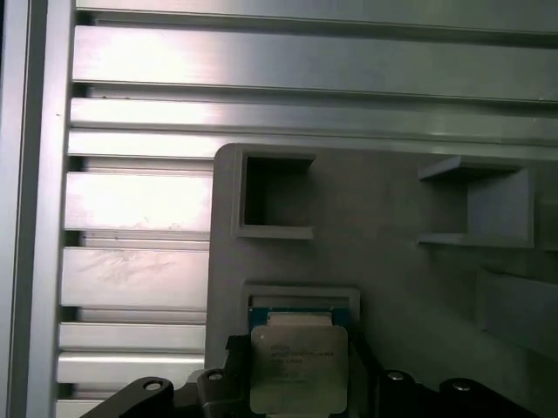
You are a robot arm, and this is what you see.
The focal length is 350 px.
**camera to the slatted aluminium table seen at column 140, row 200 distance pls
A rough figure will do.**
~0.18 m

**Distance of the slatted aluminium table seen at column 140, row 200 relative to the spot at column 126, row 80? A rough figure will do.**
~0.07 m

**What's the distance between the spot at column 369, row 400 and the spot at column 241, row 250? A rough figure will do.**
~0.09 m

**Checking: how far is the spot at column 343, row 124 from my camera right now? A rough figure will do.**
~0.19 m

**How far into the scene is the spot at column 289, row 32, counting from the camera? A rough figure will do.**
~0.19 m

**How much is the distance from the spot at column 520, row 124 to the spot at column 51, row 89? A rough figure will do.**
~0.26 m

